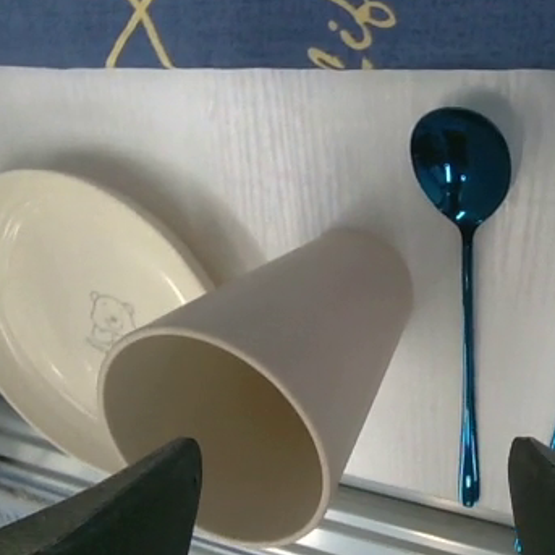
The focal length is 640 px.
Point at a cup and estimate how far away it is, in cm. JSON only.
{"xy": [266, 368], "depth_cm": 17.8}
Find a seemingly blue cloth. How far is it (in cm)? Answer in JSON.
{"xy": [57, 15], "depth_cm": 28.6}
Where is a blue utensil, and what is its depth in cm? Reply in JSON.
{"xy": [460, 152], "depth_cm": 23.3}
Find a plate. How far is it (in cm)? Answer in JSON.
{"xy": [65, 269], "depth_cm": 36.9}
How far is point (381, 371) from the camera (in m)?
0.245
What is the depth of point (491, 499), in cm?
34.1
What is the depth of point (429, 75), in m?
0.244
